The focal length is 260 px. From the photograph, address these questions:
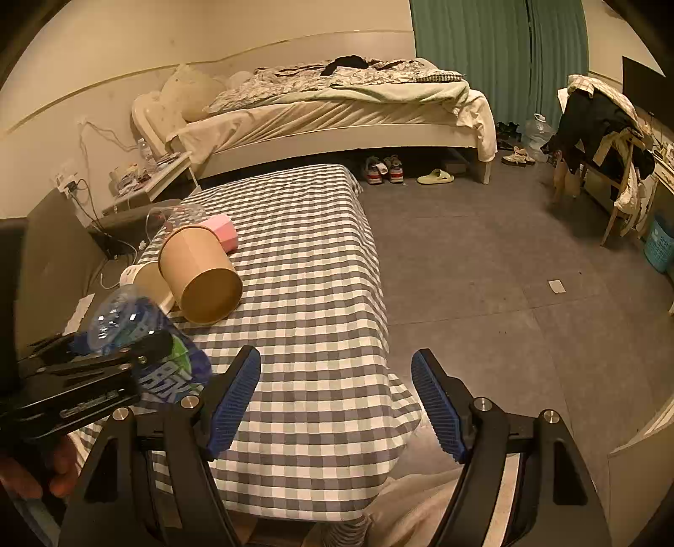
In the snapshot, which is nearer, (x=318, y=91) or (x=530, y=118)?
(x=318, y=91)

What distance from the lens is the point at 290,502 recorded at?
14.0cm

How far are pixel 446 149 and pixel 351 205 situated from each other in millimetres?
1720

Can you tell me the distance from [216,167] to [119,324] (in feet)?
5.01

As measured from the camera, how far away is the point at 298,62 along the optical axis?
6.385 ft

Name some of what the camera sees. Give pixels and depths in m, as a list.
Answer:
- brown cup [198,276]: 0.220 m

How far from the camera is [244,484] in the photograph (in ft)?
0.49

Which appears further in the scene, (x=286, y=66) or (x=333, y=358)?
(x=286, y=66)

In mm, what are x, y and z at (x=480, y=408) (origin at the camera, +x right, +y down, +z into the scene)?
(47, 41, 68)

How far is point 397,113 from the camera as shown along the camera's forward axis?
3.780 feet

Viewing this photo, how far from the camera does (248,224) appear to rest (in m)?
0.40

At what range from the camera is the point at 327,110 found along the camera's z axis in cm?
116.0

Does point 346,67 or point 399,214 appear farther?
point 346,67

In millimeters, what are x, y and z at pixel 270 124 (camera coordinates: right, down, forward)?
(-364, -874, 1208)

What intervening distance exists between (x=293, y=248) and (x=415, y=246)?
0.85 metres

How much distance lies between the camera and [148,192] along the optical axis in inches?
35.42

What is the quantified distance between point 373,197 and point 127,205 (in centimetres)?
130.3

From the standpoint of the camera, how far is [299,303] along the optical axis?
0.896 feet
